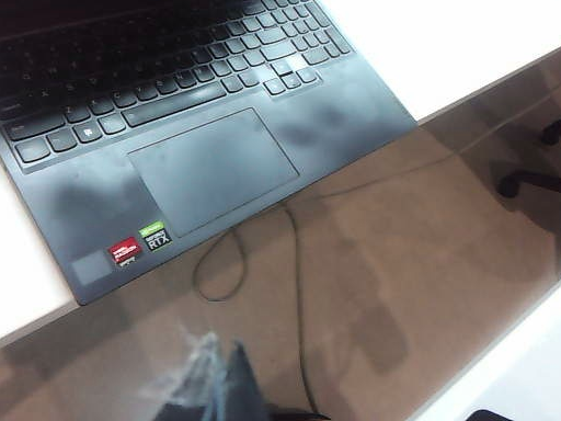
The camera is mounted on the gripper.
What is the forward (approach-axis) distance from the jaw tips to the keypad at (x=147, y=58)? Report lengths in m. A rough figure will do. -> Roughly 0.35m
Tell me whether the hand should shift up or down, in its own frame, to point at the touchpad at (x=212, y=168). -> Down
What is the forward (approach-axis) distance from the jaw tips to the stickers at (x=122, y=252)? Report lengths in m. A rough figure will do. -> Roughly 0.20m
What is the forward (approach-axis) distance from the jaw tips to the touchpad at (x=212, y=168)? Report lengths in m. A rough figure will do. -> Roughly 0.27m
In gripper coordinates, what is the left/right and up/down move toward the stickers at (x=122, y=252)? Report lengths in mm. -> Left 92mm / down 138mm
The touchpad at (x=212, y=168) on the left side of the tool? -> Yes
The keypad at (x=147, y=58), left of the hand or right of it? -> Left
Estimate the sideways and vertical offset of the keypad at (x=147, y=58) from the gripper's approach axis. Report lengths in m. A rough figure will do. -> Left 0.10m / down 0.05m
